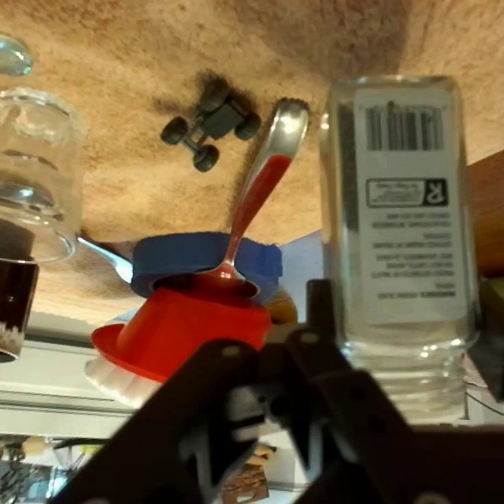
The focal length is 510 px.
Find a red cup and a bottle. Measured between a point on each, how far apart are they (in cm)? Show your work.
Red cup: pixel (183, 319), depth ≈ 33.5 cm
Bottle: pixel (397, 236), depth ≈ 14.2 cm
Gap in the image plane ≈ 11.5 cm
Depth gap = 33.5 − 14.2 = 19.3 cm
Distance = √(gap in the image plane² + depth gap²) = √(11.5² + 19.3²) = 22.5 cm
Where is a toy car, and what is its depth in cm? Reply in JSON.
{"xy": [223, 116], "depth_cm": 21.5}
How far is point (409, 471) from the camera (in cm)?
7.4
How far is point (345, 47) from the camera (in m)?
0.189
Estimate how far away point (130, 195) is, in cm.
29.6
